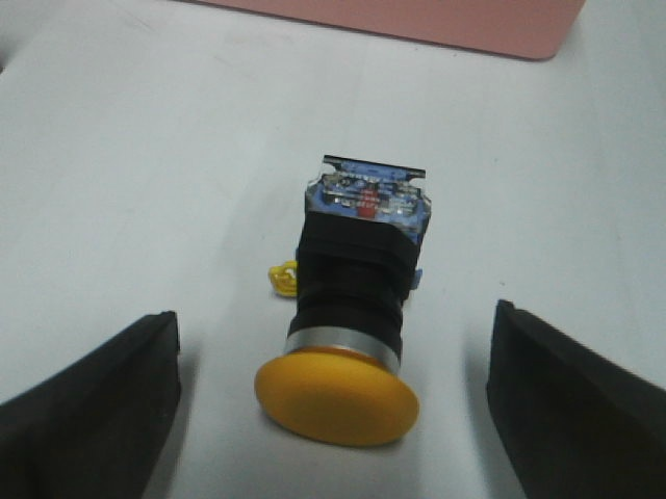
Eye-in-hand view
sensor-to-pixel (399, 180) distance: 0.153 meters
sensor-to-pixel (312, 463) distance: 0.131 meters
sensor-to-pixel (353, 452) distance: 0.133 meters
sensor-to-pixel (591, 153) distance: 0.206 meters
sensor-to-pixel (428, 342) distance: 0.153 meters
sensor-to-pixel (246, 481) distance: 0.128 meters
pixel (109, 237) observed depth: 0.170 meters
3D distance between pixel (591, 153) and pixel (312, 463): 0.160 meters
